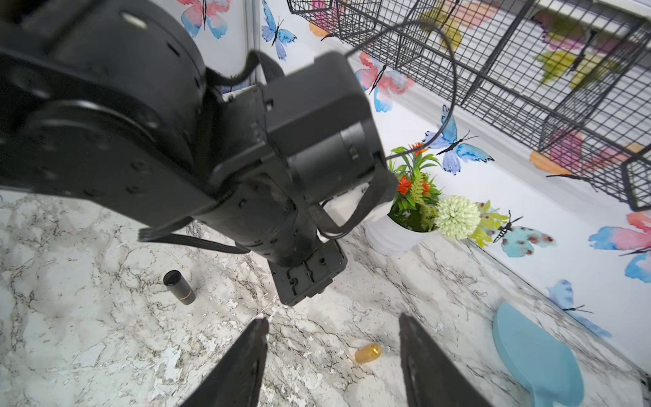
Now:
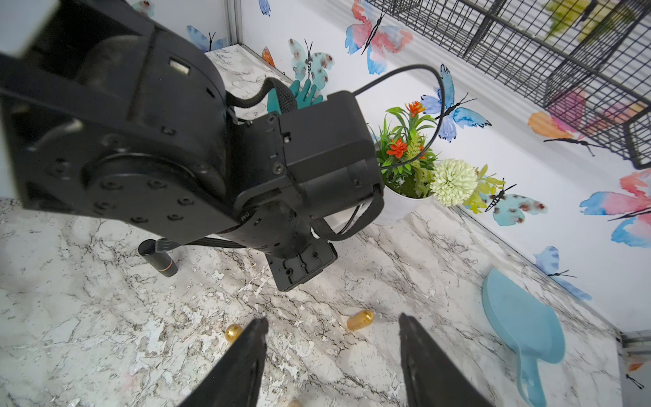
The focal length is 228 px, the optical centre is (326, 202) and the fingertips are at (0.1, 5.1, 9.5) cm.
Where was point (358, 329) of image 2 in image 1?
[366, 362]
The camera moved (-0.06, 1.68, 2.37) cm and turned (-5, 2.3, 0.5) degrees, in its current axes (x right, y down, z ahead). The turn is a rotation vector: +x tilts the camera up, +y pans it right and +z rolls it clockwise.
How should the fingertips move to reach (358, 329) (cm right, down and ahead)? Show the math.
In image 1: (366, 362)
Lens distortion: small
Corrected for the turn = (366, 362) rotated by (5, -2.3, -0.5) degrees = (356, 333)
Parallax in y = 333 − 329 = 4 px, too small to triangulate
Depth ≈ 31.8 cm
Right of the camera ≈ 4.4 cm
Down from the camera ≈ 16.5 cm
Offset = (right, down, depth) − fingertips = (4.4, 16.5, 31.8) − (0.1, 5.1, 9.5) = (4.3, 11.4, 22.3) cm
Is that point where the fingertips would close? no
